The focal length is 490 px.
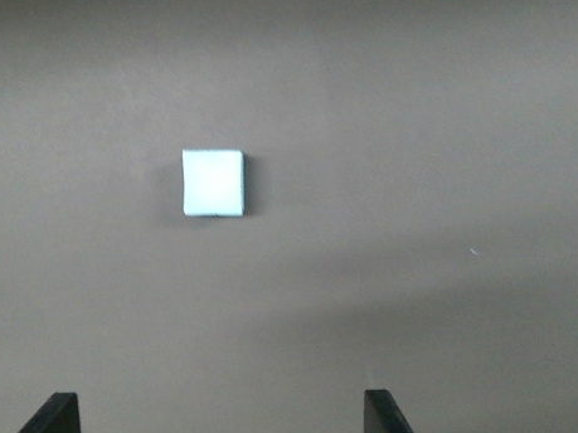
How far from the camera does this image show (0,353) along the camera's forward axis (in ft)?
1.77

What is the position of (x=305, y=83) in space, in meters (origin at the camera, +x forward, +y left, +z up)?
(0.531, -0.017, 0.142)

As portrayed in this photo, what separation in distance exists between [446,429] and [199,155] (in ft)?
1.41

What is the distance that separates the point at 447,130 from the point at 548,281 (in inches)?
8.21

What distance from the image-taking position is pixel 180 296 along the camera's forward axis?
0.55 m

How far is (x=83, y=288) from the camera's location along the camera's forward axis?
538 mm

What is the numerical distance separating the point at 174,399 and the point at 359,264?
267mm

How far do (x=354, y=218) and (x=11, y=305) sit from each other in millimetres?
403

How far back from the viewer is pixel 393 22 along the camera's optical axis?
0.53 meters

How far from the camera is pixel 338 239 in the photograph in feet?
1.80

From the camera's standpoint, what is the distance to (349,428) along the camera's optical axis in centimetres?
57.3

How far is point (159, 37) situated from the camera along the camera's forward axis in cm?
51.7

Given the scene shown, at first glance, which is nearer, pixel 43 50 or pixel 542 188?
pixel 43 50

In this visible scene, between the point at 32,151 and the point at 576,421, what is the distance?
0.70m

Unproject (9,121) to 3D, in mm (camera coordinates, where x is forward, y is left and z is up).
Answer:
(515, 305, 104)

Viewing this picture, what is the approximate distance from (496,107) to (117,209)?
1.405 feet

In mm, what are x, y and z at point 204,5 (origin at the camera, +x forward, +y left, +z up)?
(517, 89, 222)

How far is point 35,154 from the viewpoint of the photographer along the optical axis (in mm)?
520

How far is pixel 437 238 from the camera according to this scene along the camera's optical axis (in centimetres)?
55.7
